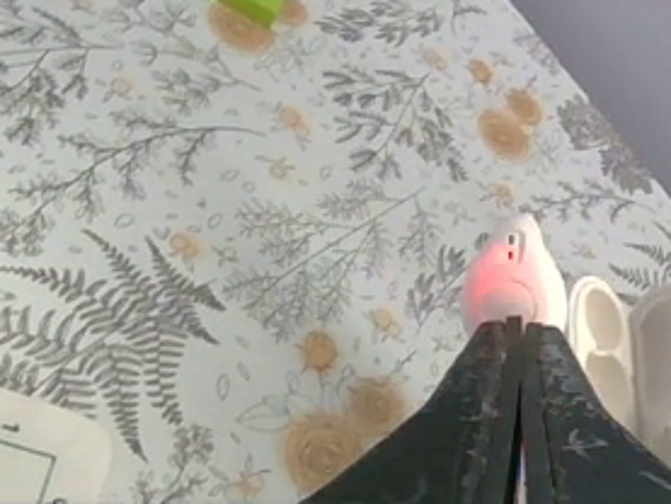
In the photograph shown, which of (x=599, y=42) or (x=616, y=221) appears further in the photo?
(x=599, y=42)

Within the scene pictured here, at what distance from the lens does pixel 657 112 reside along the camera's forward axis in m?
0.755

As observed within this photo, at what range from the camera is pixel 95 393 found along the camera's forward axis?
0.458 meters

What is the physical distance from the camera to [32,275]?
47.4 cm

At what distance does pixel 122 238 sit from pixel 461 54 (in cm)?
29.9

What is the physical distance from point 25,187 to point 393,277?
0.613 feet

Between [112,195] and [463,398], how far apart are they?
42.3cm

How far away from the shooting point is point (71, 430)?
0.443 meters

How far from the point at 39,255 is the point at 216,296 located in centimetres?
8.0

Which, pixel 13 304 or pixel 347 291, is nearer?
pixel 13 304

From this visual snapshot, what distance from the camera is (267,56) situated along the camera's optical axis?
615mm

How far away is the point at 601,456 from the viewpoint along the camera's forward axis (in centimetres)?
9.2

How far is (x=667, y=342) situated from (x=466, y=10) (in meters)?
0.551

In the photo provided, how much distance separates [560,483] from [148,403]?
1.290 feet

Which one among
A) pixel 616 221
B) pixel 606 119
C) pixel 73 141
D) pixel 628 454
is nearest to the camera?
pixel 628 454

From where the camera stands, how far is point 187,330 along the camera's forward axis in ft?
1.620

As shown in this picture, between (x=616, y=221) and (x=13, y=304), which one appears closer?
(x=13, y=304)

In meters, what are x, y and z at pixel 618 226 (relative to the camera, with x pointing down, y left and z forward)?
(-0.017, -0.192, 0.683)

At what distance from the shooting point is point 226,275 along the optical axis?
1.705 feet

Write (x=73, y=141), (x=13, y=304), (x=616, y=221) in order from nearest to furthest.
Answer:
1. (x=13, y=304)
2. (x=73, y=141)
3. (x=616, y=221)

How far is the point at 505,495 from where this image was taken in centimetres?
8.8

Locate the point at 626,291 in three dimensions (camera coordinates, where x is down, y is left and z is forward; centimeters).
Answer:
(2.6, -18.7, 64.9)

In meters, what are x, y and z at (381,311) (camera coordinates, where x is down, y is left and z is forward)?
(0.031, -0.026, 0.551)
